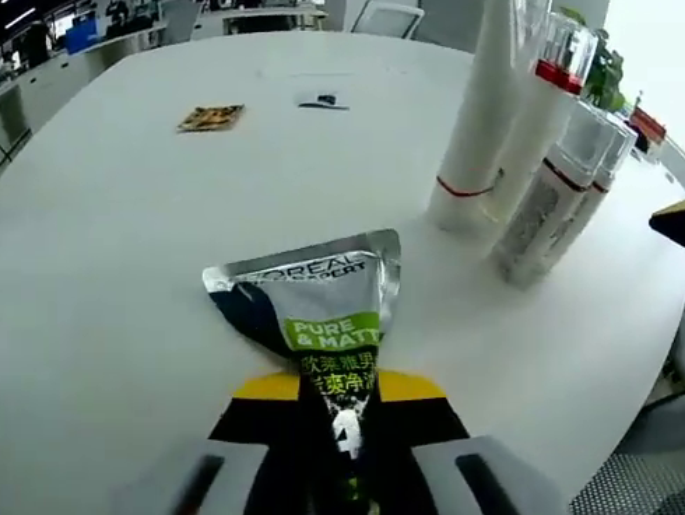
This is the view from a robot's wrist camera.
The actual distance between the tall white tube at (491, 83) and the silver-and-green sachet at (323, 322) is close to 14 centimeters.
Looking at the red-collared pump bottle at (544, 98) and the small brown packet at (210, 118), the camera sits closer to the red-collared pump bottle.
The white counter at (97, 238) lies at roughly 16 centimeters from the camera.
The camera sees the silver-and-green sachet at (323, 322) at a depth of 11 centimeters.
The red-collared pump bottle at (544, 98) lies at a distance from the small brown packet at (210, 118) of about 32 centimeters.
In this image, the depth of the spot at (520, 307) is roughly 17 centimeters.
